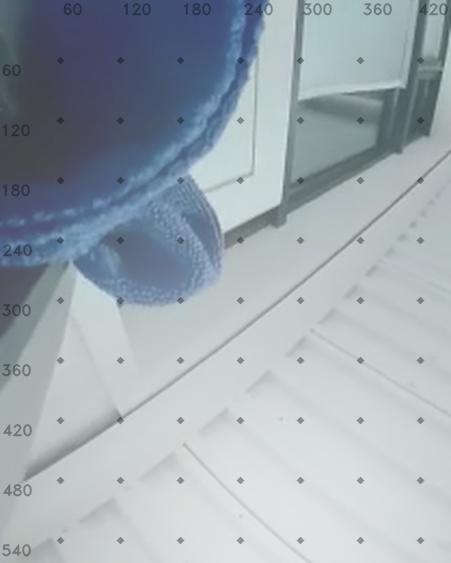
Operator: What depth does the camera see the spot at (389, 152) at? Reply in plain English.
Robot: The depth of the spot at (389, 152) is 2.44 m.
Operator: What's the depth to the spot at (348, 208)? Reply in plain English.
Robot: The distance from the camera to the spot at (348, 208) is 1.81 m.
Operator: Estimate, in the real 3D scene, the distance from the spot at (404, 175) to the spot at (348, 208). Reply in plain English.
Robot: The spot at (348, 208) lies at a distance from the spot at (404, 175) of about 0.86 m.
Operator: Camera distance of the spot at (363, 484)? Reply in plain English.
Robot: The scene depth at the spot at (363, 484) is 0.98 m.
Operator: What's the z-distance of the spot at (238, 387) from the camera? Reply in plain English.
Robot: From where the picture was taken, the spot at (238, 387) is about 1.24 m away.
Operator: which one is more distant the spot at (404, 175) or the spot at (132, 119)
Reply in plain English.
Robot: In this photo, of the spot at (404, 175) and the spot at (132, 119), the more distant one is the spot at (404, 175).
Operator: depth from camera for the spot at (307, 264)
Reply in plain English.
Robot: Seen from the camera, the spot at (307, 264) lies at a depth of 1.42 m.
